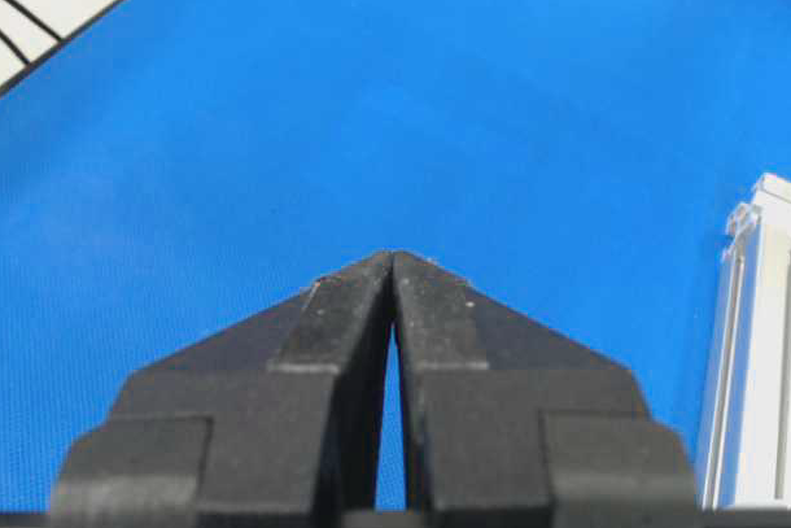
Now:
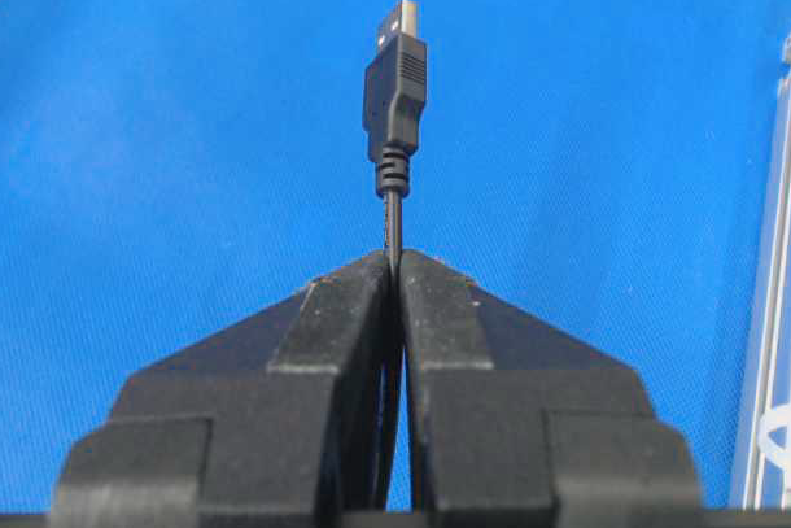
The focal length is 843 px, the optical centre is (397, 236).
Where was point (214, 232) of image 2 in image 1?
[195, 322]
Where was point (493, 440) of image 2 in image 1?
on the gripper
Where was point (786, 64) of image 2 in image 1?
[729, 236]
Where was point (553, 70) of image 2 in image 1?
[521, 217]
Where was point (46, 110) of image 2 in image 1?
[49, 194]
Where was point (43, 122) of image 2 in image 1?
[44, 204]
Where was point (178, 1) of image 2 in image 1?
[186, 117]
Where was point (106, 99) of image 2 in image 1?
[108, 191]
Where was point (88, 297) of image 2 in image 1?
[64, 368]
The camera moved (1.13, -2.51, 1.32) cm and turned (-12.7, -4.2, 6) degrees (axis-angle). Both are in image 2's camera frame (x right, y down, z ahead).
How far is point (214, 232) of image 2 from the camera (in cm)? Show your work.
Same point in image 1: (195, 322)
Lens distortion: small
Without the rotation = (195, 322) rotated by (12.7, 4.2, -6) degrees = (260, 152)
Disparity in y = 152 - 232 = -80 px
Pixels from centre = 152 - 236 = -84 px
Depth = (focal length * move down - pixels from centre * move ahead) / disparity = (843 * (-2.51) - (-84) * 1.32) / (-80) = (-2115.93 - (-110.88)) / (-80) = -2005.05 / (-80) = 25.1 cm
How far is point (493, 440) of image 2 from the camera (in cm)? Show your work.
Same point in image 1: it moves with the camera, so can't triangulate
Depth ~ 8.0 cm
